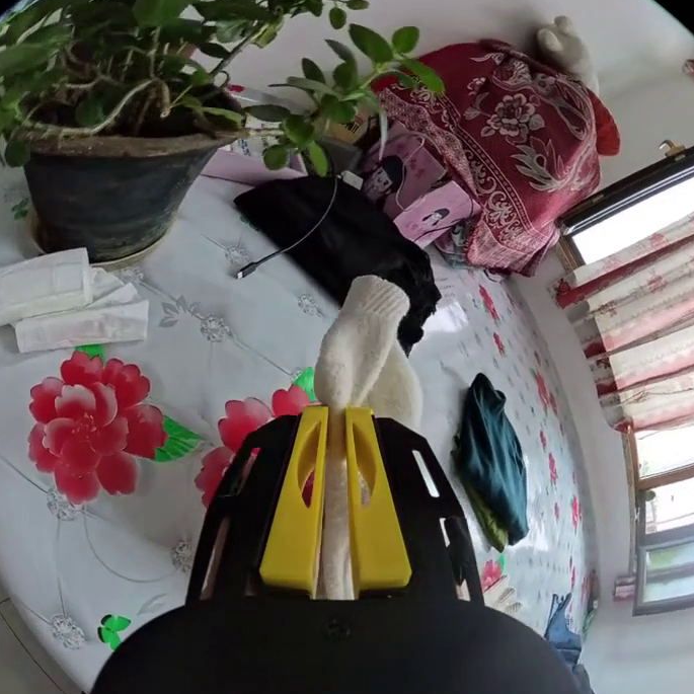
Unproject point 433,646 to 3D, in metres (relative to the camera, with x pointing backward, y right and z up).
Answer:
(-0.031, 0.017, -0.055)

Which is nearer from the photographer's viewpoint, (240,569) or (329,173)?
(240,569)

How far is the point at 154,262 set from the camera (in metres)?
0.296

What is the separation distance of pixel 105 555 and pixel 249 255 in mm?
393

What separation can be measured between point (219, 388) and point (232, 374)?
2.3 cm

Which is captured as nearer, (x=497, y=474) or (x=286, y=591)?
(x=286, y=591)

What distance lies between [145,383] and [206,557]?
24.5cm

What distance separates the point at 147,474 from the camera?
0.198 meters

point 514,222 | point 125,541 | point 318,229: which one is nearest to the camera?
point 125,541

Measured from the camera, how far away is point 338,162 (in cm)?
62.8

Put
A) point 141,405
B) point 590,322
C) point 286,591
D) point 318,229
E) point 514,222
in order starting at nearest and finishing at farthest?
1. point 286,591
2. point 141,405
3. point 318,229
4. point 514,222
5. point 590,322

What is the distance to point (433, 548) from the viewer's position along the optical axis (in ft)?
0.189

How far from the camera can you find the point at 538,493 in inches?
28.69

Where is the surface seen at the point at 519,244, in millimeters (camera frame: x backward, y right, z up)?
(-1021, 691, 447)

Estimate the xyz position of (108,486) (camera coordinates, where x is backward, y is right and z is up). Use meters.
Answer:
(-0.172, -0.209, -0.109)

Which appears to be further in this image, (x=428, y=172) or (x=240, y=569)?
(x=428, y=172)

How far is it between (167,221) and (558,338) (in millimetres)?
1739

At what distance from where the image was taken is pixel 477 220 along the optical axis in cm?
68.6

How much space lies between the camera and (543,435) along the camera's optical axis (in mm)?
939

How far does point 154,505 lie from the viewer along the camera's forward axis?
18.8 centimetres

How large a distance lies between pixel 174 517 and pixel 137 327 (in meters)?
0.191

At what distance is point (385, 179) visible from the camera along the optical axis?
612mm

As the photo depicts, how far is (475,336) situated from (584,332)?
0.981 meters
